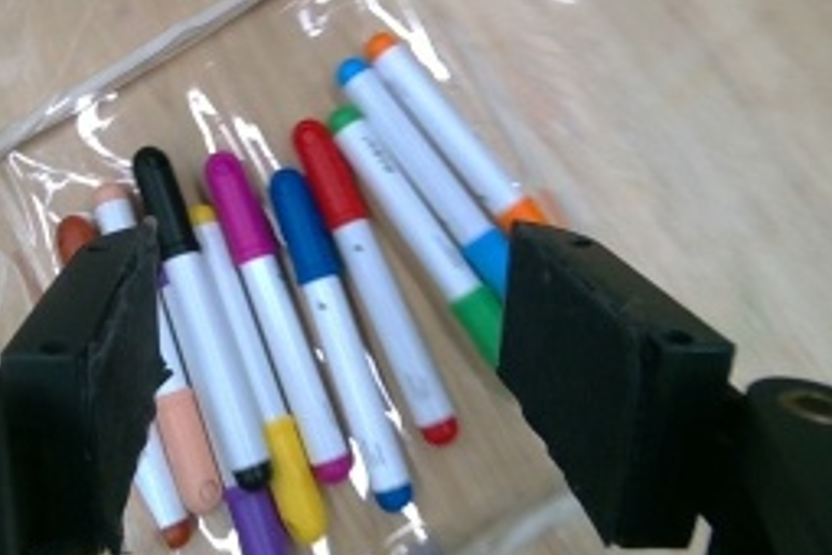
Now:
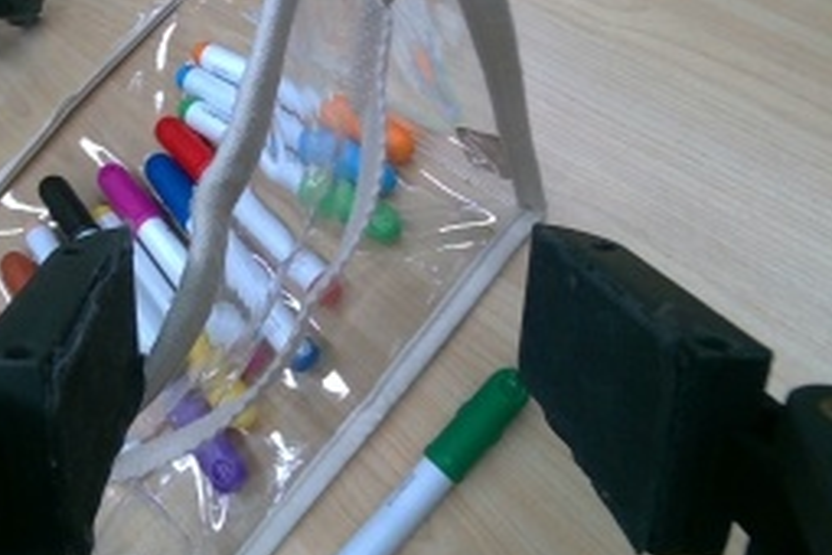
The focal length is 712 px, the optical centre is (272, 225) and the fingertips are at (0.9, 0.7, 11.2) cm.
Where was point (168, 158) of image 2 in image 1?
[300, 178]
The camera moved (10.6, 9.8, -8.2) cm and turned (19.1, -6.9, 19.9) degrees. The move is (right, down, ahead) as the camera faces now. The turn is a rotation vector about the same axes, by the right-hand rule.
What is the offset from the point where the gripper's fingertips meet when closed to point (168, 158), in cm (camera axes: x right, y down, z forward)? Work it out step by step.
In image 1: (300, 178)
Lens distortion: small
With the camera's turn undone = (300, 178) rotated by (-19.1, 6.9, -19.9) degrees = (412, 394)
Disparity in x = 412 − 168 = 244 px
Pixels from centre = 412 − 272 = 140 px
Depth = (focal length × move right − pixels from centre × move ahead) / disparity = (712 × 10.6 − 140 × (-8.2)) / 244 = (7547.2 − (-1148)) / 244 = 8695.2 / 244 = 35.6 cm
Right of the camera = (x − centre x) × depth / focal length = (168 − 272) × 35.6 / 712 = -5.2 cm
Down from the camera = (y − centre y) × depth / focal length = (158 − 225) × 35.6 / 712 = -3.4 cm
From the fingertips = (right, down, depth) − fingertips = (-5.2, -3.4, 35.6) − (0.9, 0.7, 11.2) = (-6.1, -4.1, 24.4) cm
If I closed now, would that point be between the fingertips? no
